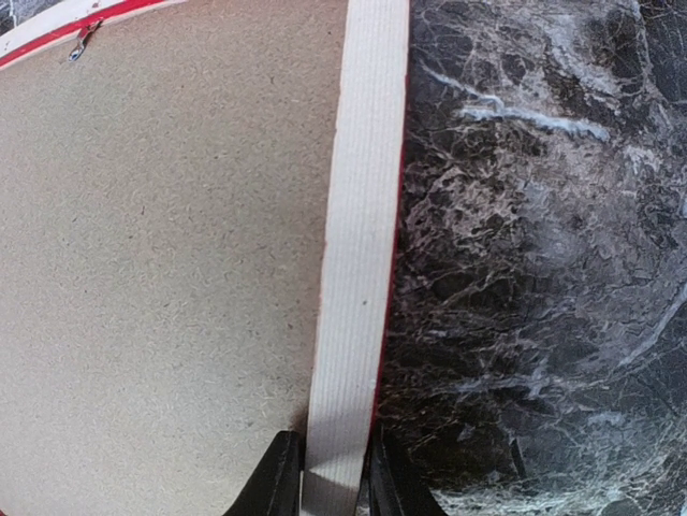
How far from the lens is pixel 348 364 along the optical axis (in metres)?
0.10

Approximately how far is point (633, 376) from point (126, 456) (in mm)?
185

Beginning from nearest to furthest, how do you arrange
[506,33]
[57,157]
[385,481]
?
[385,481] < [506,33] < [57,157]

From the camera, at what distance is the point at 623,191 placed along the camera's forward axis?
3.32 inches

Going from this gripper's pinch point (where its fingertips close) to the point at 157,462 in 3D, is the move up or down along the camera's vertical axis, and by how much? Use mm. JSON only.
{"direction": "down", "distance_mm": 25}

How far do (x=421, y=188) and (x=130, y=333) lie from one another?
107 mm

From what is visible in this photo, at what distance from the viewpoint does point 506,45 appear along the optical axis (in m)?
0.09

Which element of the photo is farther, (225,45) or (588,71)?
(225,45)

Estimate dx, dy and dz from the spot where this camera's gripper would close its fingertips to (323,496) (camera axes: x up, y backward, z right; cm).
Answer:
(-1.8, 0.0, -0.3)

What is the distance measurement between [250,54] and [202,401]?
11.6 centimetres

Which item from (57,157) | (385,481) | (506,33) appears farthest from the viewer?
(57,157)

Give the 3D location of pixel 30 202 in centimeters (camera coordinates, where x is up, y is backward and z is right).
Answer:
(2.4, -12.1, -13.2)

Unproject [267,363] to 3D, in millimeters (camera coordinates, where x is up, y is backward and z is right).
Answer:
(-32, -107, -20)

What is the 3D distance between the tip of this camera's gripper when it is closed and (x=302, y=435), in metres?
0.02

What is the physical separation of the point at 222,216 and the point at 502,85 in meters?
0.09

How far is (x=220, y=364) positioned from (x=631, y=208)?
13.6cm

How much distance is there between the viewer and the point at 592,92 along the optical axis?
0.278 ft

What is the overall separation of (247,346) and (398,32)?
10.5 centimetres

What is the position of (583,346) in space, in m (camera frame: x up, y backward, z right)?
(-0.026, -0.088, 0.073)

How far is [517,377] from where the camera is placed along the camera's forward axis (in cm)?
9.3

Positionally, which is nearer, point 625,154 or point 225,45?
point 625,154

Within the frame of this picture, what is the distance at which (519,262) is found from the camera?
0.09 meters

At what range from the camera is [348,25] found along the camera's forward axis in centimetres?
10.0

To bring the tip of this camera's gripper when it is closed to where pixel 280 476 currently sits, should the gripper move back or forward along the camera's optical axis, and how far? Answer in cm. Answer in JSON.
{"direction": "back", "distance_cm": 2.5}

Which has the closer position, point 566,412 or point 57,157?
point 566,412

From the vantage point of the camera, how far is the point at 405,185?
3.85 inches

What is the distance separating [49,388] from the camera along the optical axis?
0.12 m
